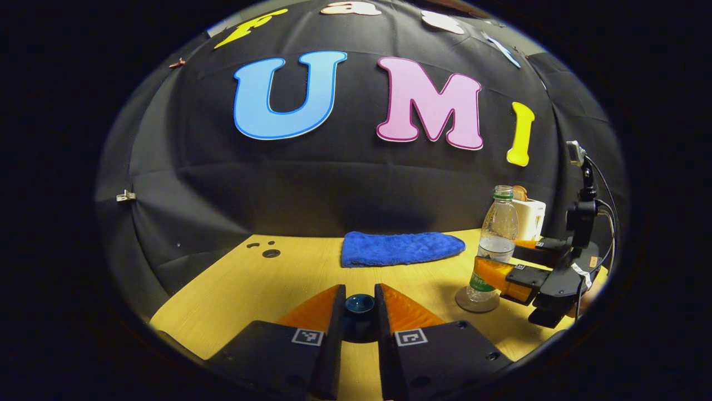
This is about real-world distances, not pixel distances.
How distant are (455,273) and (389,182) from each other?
0.32m

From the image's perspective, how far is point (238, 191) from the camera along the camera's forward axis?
1.499 ft

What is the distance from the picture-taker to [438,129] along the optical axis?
410mm

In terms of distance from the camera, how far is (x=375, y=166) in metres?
0.45

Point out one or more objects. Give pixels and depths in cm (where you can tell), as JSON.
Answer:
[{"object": "folded blue cloth", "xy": [398, 248], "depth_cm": 46.5}, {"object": "dark blue teacup lid", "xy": [359, 305]}, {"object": "coaster", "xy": [477, 302], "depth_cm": 21.1}, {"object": "bottle", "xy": [497, 239], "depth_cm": 17.9}, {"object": "wooden table", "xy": [267, 289], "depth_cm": 29.0}]

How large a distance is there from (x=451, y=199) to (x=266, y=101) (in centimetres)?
62.4

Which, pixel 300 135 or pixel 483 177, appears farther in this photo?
pixel 483 177

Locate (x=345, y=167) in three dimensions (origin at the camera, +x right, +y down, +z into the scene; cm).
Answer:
(-2.9, -10.9, 45.0)

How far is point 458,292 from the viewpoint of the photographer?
10.61 inches

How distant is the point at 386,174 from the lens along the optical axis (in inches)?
18.24

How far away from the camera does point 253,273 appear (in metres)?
0.34

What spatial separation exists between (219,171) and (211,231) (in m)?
0.26

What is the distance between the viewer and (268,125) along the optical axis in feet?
1.19

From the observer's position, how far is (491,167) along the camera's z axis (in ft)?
1.50

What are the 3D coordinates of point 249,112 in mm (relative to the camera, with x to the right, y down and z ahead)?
(-277, -270, 341)

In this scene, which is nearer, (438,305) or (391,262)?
(438,305)

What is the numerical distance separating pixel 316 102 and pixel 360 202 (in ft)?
1.08

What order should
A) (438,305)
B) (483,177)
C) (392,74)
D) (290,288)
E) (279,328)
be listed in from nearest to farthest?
(279,328)
(438,305)
(290,288)
(392,74)
(483,177)
